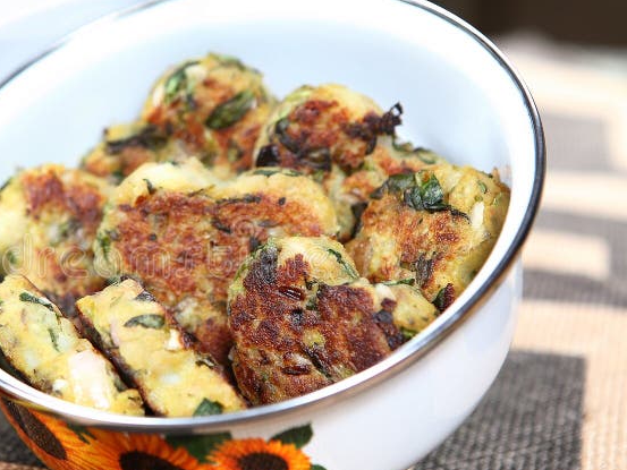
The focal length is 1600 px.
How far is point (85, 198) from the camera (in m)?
0.438
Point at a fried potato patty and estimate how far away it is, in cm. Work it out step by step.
Location: (203, 235)
Edges: (96, 266), (328, 201)
Apparent size = sqrt((328 - 96)^2 + (266 - 201)^2) = 241 px
Real size ≈ 6.1 cm
Depth = focal length * real size / apparent size = 1600 * 6.1 / 241 = 40.5 cm
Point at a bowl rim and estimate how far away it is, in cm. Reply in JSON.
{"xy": [322, 393], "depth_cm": 34.2}
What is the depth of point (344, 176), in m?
0.425
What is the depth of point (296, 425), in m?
0.352
